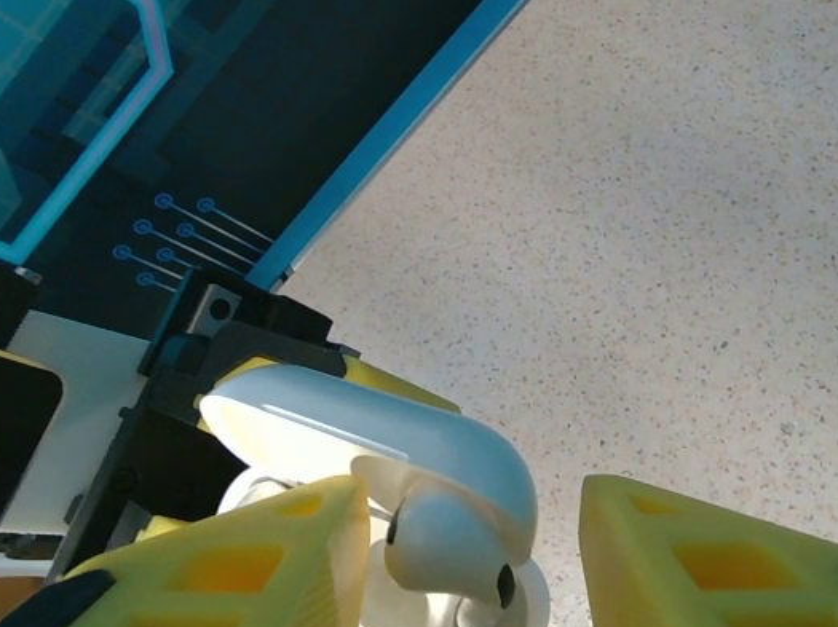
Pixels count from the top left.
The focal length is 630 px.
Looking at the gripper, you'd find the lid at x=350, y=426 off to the left in this shot.
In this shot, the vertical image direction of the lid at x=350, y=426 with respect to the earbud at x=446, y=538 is up.
